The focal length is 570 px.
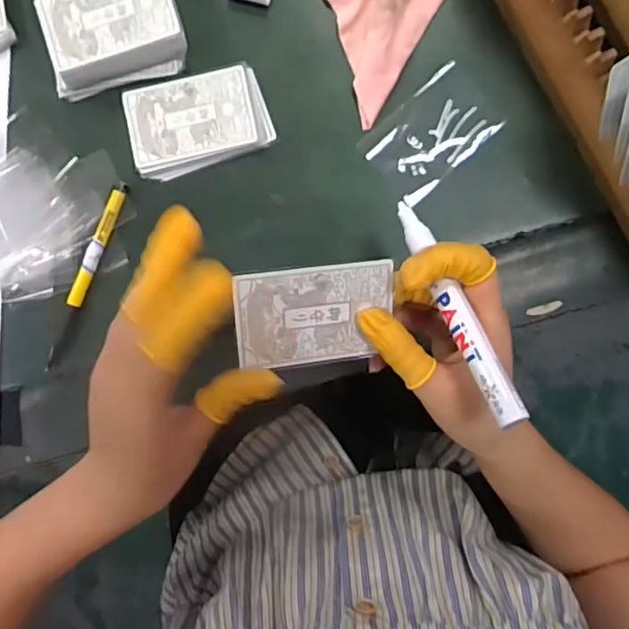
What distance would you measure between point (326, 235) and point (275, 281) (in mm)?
109

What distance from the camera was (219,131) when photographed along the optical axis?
1.276ft

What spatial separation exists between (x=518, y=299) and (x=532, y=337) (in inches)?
29.87

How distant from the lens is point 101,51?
1.226 ft

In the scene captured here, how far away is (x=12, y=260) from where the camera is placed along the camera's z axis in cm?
39.7

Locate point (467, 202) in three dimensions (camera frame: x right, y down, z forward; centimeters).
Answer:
(10.3, -7.6, 38.5)

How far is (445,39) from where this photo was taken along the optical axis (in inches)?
15.31

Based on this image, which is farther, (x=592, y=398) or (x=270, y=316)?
(x=592, y=398)

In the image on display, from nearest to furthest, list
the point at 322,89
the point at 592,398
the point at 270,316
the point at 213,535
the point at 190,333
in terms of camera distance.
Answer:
the point at 190,333 < the point at 270,316 < the point at 322,89 < the point at 213,535 < the point at 592,398

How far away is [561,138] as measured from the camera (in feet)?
1.258

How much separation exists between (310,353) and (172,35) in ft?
0.759

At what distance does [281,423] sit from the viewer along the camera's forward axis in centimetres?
54.8

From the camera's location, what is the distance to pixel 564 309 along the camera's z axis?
38.9 cm

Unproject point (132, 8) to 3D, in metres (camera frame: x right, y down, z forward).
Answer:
(-0.119, -0.200, 0.374)

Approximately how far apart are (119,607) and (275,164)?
1.096 meters

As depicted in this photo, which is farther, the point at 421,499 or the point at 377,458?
the point at 377,458

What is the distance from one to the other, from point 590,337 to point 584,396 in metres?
0.116

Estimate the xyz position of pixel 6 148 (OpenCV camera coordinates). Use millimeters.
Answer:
(-217, -117, 402)

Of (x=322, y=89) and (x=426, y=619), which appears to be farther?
(x=322, y=89)

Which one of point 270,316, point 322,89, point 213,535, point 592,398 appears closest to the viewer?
point 270,316

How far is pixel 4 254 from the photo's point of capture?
396mm

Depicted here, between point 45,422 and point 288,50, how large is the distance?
0.318 m

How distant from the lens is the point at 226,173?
393 millimetres
